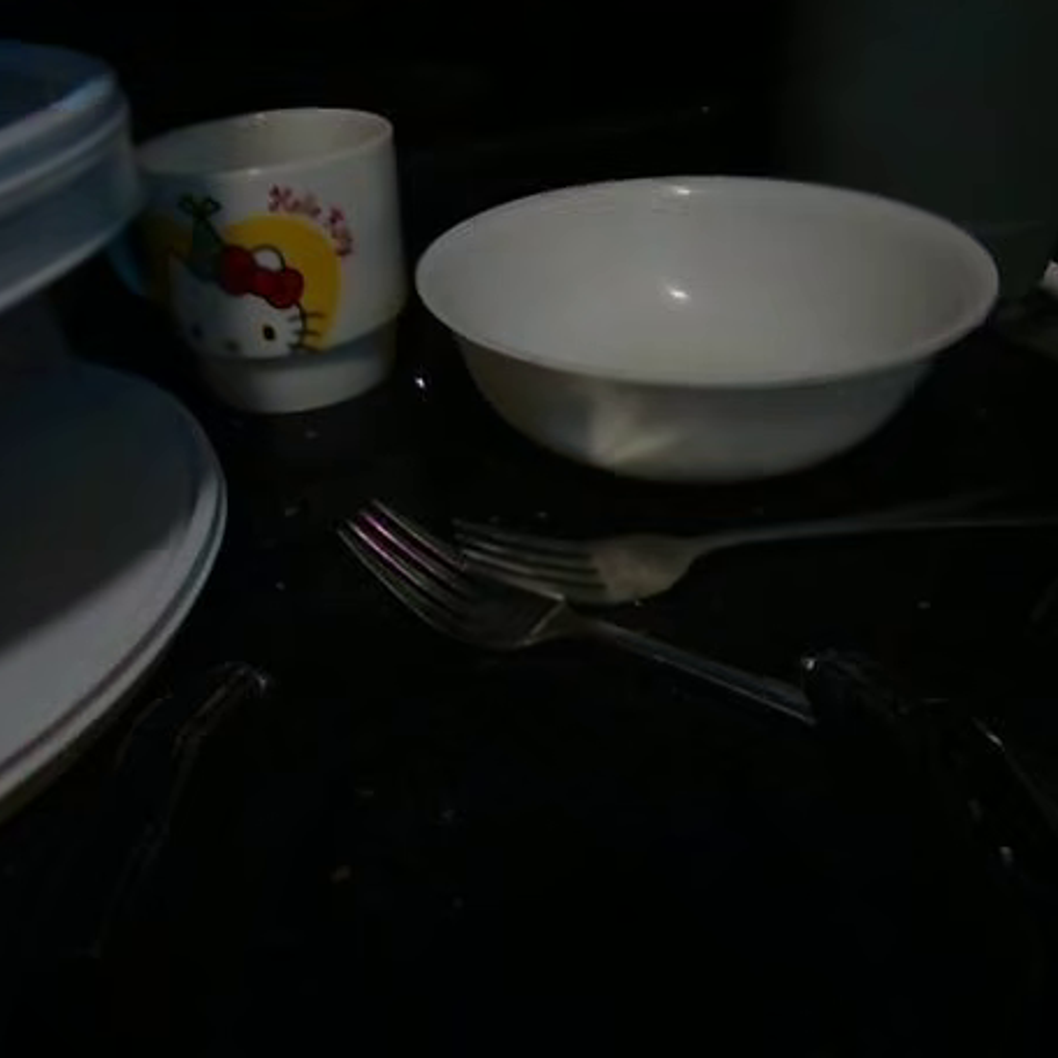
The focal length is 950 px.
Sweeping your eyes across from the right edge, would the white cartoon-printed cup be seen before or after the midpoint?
after
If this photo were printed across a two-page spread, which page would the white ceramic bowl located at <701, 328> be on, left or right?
right
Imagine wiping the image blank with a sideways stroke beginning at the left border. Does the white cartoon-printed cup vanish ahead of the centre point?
yes
